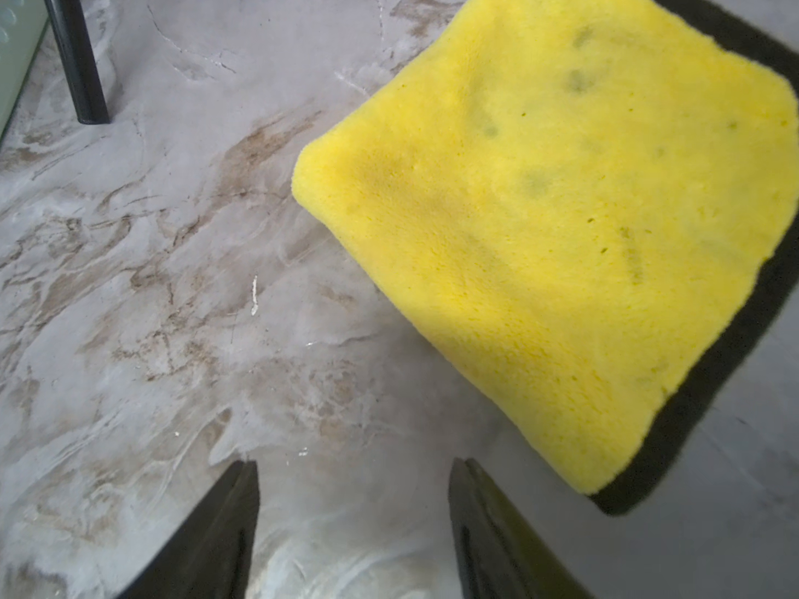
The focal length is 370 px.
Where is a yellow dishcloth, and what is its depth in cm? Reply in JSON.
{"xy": [548, 214], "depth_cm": 13.4}
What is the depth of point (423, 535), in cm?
12.9
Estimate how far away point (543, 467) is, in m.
0.128
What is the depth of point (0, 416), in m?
0.183
